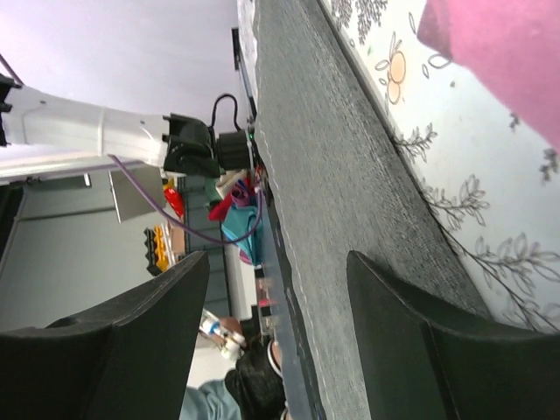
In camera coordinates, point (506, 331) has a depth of 0.064 m.
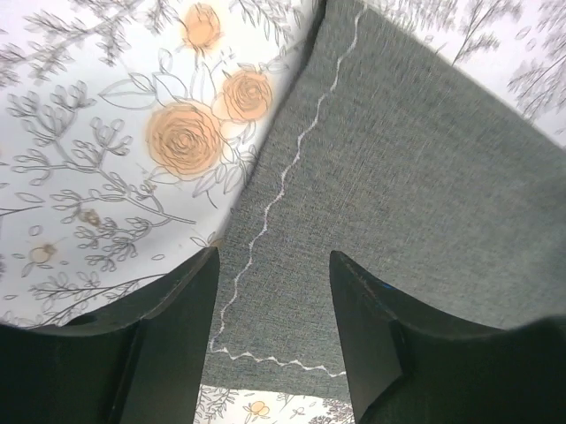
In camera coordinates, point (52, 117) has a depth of 0.164 m.
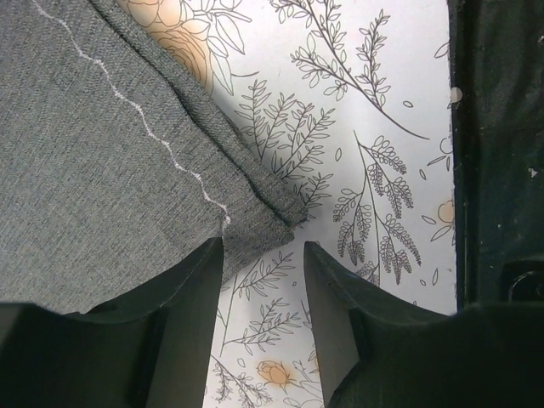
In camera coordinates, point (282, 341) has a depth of 0.188 m.
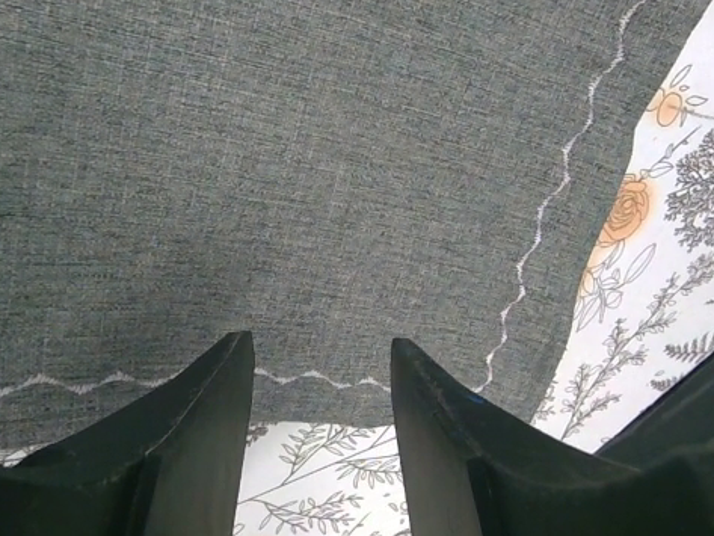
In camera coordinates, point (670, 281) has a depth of 0.277 m.
